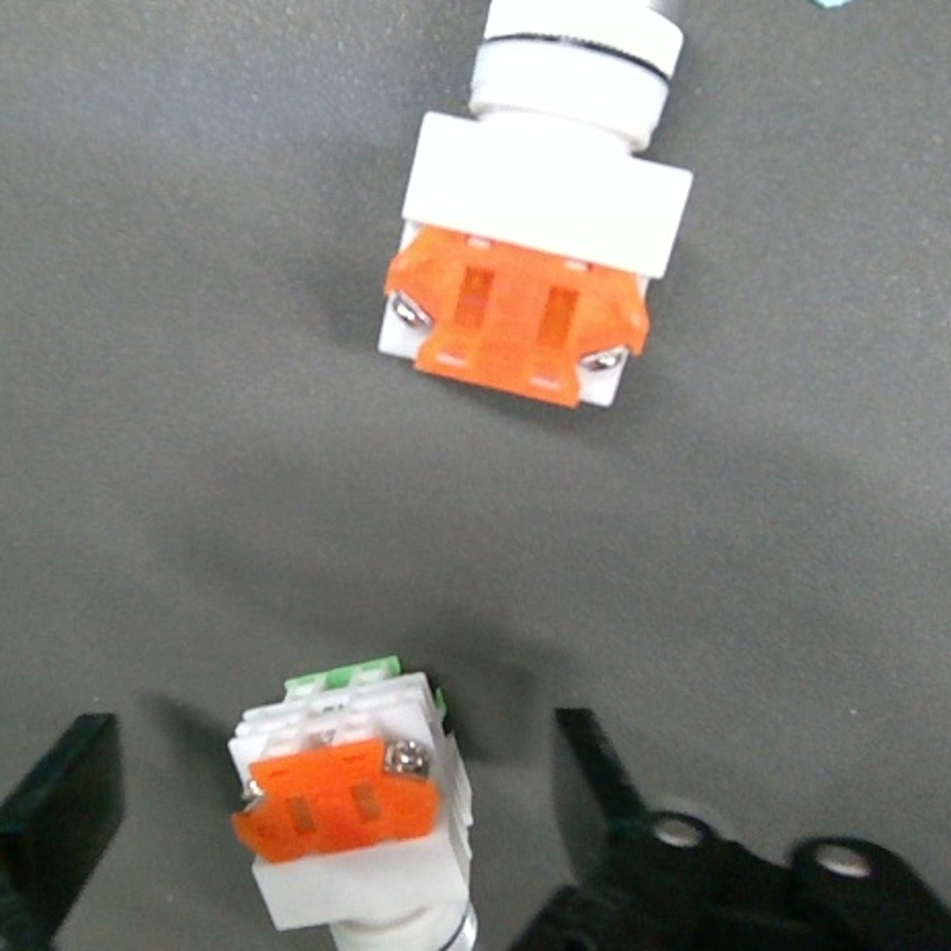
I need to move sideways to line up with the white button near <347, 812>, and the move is 0.003 m to the right.
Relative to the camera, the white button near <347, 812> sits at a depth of 0.135 m.
